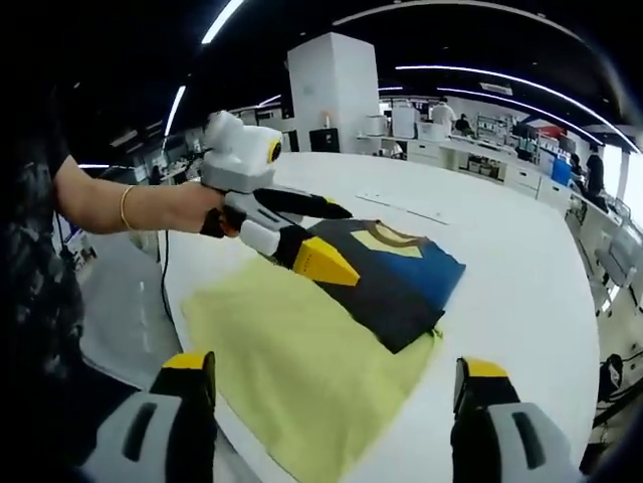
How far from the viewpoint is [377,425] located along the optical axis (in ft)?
0.53

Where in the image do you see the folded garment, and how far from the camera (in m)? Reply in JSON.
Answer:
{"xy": [386, 277], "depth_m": 0.330}

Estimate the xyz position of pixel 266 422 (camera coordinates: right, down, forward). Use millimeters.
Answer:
(-69, 174, 168)

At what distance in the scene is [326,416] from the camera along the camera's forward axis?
0.574 feet

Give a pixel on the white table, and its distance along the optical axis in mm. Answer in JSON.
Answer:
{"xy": [513, 262], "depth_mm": 324}

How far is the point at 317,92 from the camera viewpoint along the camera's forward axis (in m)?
2.34

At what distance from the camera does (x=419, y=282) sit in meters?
0.31

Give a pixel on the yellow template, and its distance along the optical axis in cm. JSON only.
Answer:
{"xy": [301, 367], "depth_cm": 22.4}

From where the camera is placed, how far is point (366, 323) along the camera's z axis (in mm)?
268

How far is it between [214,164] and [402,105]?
8.543ft

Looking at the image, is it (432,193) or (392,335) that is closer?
(392,335)

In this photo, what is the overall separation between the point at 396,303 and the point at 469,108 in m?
7.14

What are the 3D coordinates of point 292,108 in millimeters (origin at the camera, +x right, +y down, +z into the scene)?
(-629, -2422, 2766)

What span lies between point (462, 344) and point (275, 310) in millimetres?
266

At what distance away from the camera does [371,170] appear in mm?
878

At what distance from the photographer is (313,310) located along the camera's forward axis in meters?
0.29

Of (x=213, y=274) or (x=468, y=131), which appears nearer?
(x=213, y=274)

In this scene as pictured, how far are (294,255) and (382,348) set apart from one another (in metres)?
0.16

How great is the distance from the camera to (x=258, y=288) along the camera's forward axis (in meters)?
0.34

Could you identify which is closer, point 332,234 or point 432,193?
point 332,234
